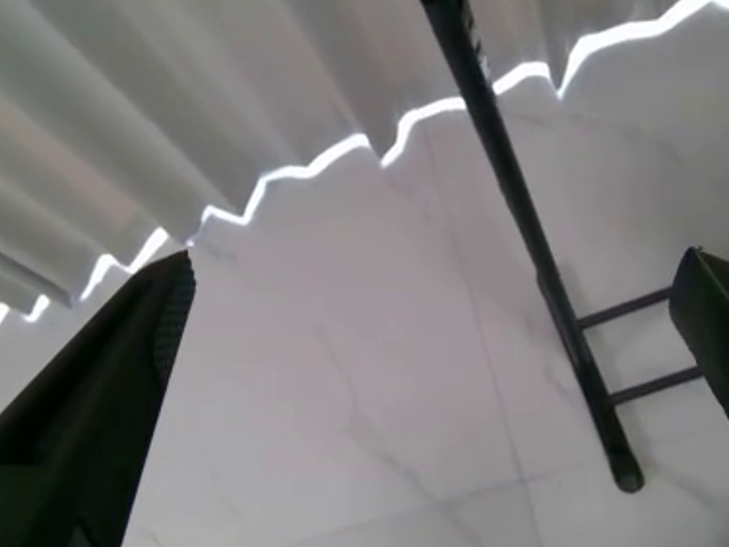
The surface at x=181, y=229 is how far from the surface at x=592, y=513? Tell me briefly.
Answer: Looks like 1.14 m.
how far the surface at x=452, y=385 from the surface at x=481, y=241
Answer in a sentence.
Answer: I get 0.31 m.
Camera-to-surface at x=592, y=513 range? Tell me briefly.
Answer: Estimated at 0.92 m.
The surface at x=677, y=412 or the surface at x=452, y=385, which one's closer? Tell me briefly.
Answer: Should be the surface at x=677, y=412.
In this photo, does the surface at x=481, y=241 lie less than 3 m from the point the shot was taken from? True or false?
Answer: true
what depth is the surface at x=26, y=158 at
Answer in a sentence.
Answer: The camera is 1.37 m from the surface at x=26, y=158.
